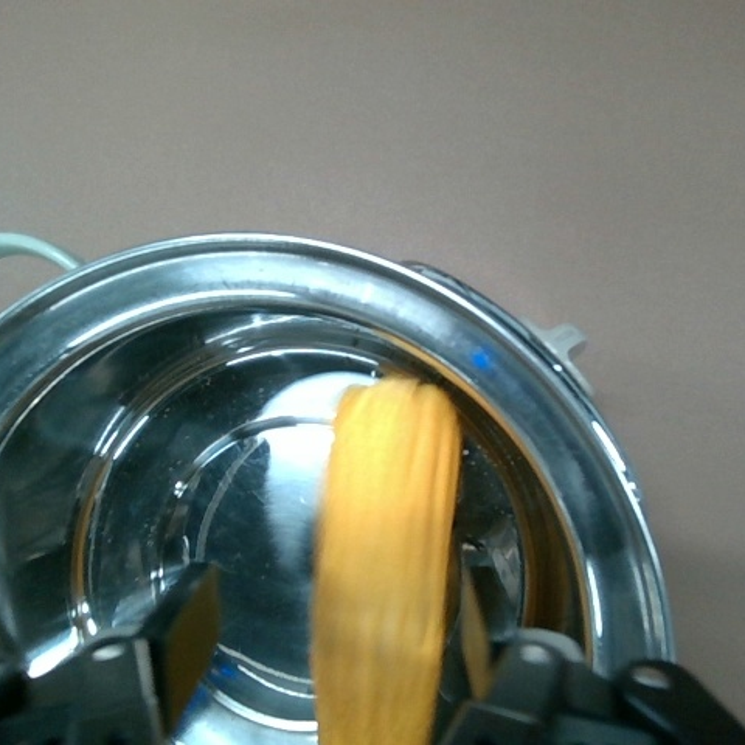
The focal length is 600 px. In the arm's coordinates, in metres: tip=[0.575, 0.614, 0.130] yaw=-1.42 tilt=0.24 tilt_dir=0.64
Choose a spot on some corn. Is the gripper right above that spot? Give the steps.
Corn: at (384, 544)
Going straight down, the gripper lands at: (346, 590)
Error right in the picture ≈ 0.011 m
Error up in the picture ≈ 0.013 m
Picture right, in the arm's axes = (cos(yaw), sin(yaw)) = (cos(-1.42), sin(-1.42)) = (0.150, -0.989)
Picture up, in the arm's axes = (-sin(yaw), cos(yaw)) = (0.989, 0.150)
Move = error right × picture right + error up × picture up = 0.011 × (0.150, -0.989) + 0.013 × (0.989, 0.150) = (0.015, -0.009) m
Goal = tip + move = (0.575, 0.614) + (0.015, -0.009) = (0.590, 0.605) m
Distance to move = √(0.015² + (-0.009)²) = 0.017 m
Lined up (within 0.02 m)? 0.017 < 0.02, so yes
